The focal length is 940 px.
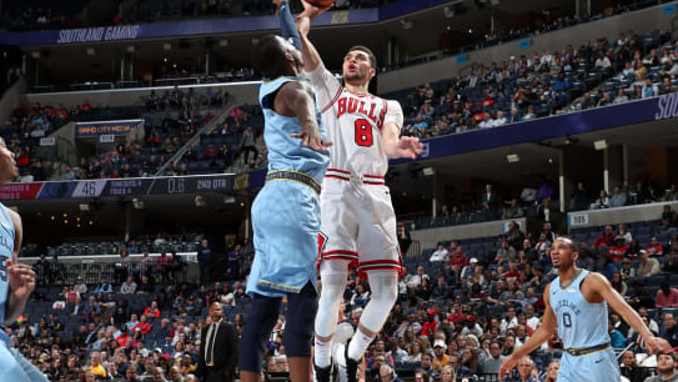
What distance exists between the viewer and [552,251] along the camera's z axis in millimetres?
8116

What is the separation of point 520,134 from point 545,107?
115 cm

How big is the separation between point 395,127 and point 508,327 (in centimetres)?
1036

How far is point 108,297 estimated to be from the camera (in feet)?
99.8

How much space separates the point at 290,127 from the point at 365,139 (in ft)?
4.77

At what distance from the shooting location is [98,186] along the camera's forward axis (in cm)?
3666

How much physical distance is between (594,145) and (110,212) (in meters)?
22.0

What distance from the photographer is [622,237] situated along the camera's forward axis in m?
21.1

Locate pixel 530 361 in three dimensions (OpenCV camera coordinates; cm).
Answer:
(217, 194, 1070)

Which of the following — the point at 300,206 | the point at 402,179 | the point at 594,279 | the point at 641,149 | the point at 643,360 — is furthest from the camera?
the point at 402,179

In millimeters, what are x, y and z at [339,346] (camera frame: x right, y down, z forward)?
(1, 1142, 6944)

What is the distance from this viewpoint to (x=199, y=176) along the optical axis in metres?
35.1

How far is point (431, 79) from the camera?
122 ft

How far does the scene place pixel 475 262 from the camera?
22.5 m

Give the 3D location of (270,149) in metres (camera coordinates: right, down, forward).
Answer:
(-0.42, -0.26, 5.84)

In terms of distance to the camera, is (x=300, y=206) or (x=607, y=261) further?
(x=607, y=261)

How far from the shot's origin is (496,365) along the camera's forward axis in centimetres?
1470

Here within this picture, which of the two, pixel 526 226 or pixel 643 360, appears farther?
pixel 526 226

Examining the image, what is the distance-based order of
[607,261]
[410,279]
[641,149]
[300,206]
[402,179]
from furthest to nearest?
1. [402,179]
2. [641,149]
3. [410,279]
4. [607,261]
5. [300,206]

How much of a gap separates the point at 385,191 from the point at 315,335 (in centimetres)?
125

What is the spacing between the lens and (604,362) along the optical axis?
24.8 feet

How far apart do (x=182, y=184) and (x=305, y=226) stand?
3026 centimetres
